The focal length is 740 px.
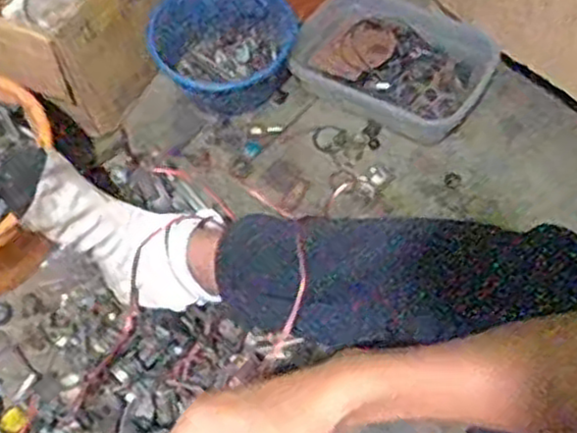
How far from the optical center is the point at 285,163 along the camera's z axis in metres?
0.95

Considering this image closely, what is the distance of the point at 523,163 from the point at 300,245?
1.507 feet

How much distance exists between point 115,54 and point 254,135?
0.654ft

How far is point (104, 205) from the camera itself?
0.77m

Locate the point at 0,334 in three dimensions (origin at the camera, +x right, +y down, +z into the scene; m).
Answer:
(-0.329, 0.134, 0.849)

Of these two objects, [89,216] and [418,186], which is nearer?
[89,216]

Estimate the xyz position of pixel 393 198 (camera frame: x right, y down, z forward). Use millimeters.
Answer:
(136, -23, 961)

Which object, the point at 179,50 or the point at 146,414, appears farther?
the point at 179,50

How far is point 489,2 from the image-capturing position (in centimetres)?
93.4

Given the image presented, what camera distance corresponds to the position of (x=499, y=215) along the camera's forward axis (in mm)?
930

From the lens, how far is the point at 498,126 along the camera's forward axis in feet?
3.20

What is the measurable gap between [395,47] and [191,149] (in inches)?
12.14

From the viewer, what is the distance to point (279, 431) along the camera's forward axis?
43.0cm

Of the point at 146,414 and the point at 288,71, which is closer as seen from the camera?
the point at 146,414

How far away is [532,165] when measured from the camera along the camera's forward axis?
969mm

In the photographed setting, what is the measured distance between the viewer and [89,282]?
0.86 m

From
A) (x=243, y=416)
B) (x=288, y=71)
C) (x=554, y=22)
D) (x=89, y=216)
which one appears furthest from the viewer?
(x=288, y=71)

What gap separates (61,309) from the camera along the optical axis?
2.809 ft

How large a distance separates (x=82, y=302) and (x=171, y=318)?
12.1 cm

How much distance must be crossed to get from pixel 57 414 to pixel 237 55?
0.52 m

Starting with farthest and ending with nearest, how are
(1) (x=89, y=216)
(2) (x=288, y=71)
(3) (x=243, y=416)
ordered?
(2) (x=288, y=71), (1) (x=89, y=216), (3) (x=243, y=416)

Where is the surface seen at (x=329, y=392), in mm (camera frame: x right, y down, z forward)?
(24, 103, 436)

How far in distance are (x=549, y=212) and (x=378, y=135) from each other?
23.6 cm
